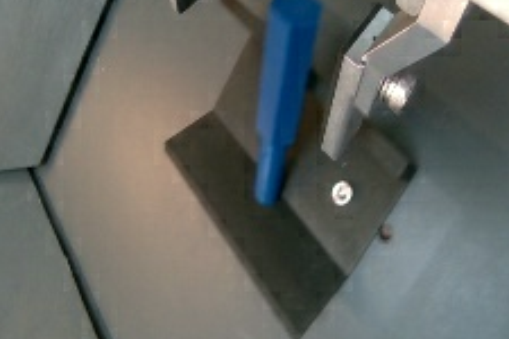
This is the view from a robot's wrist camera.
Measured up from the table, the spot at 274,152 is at 41 millimeters.
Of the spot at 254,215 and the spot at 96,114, the spot at 254,215 is higher.
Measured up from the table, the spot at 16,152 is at 22 millimeters.
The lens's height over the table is 209 millimeters.
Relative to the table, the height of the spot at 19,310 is 38 millimeters.
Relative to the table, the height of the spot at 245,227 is 30 millimeters.
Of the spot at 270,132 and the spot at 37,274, the spot at 270,132 is higher.
